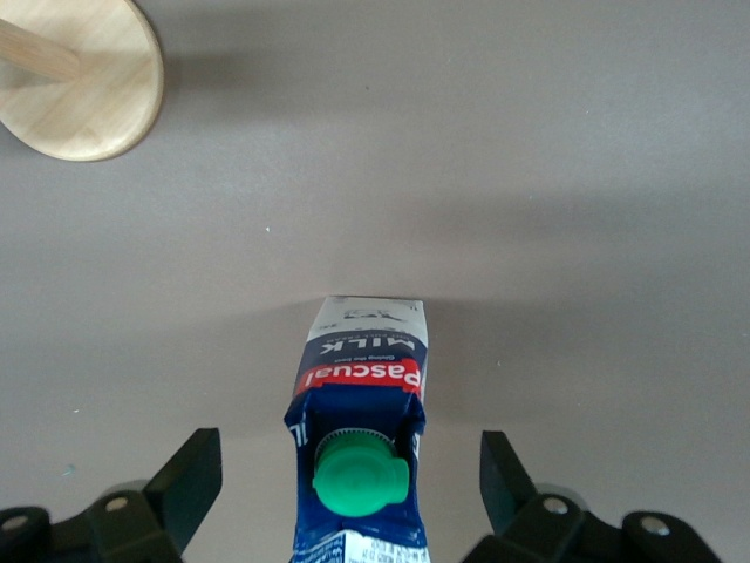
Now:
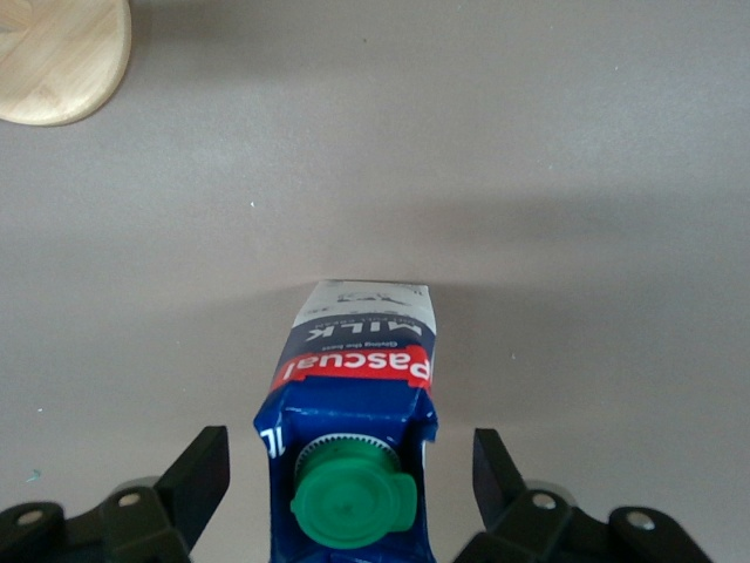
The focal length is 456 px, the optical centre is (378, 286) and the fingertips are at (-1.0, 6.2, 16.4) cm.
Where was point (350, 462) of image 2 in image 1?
[358, 450]
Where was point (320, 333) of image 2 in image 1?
[332, 347]
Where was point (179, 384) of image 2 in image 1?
[202, 388]
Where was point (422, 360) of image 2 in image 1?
[414, 371]
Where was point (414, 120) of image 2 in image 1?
[411, 154]
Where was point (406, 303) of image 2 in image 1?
[402, 319]
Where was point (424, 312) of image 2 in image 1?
[418, 327]
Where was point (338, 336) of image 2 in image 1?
[346, 350]
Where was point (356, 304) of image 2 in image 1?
[360, 321]
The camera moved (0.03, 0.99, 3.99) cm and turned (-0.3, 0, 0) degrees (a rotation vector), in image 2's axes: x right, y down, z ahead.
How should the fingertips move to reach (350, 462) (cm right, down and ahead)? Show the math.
In image 1: (358, 450)
Lens distortion: small
Without the rotation = (358, 450) rotated by (0.3, 0, 0) degrees = (358, 447)
Shift in y = 447 - 462 = -15 px
Pixels from centre = 447 - 286 = 161 px
Depth = (focal length * move down - pixels from centre * move ahead) / shift = (456 * 0.99 - 161 * 3.99) / (-15) = (451.44 - 642.39) / (-15) = -190.95 / (-15) = 12.7 cm
Right of the camera = (x - centre x) * depth / focal length = (350 - 378) * 12.7 / 456 = -0.8 cm
Down from the camera = (y - centre y) * depth / focal length = (462 - 286) * 12.7 / 456 = 4.9 cm
Offset = (right, down, depth) - fingertips = (-0.8, 4.9, 12.7) - (-1.0, 6.2, 16.4) = (0.2, -1.3, -3.7) cm
Between the fingers? maybe
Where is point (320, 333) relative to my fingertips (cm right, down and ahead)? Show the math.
In image 1: (332, 347)
Lens distortion: small, but there's too little parallax to triangulate reliably
Depth ≈ 17.8 cm
Right of the camera = (x - centre x) * depth / focal length = (320 - 378) * 17.8 / 456 = -2.3 cm
Down from the camera = (y - centre y) * depth / focal length = (333 - 286) * 17.8 / 456 = 1.8 cm
Offset = (right, down, depth) - fingertips = (-2.3, 1.8, 17.8) - (-1.0, 6.2, 16.4) = (-1.3, -4.4, 1.4) cm
Between the fingers? no
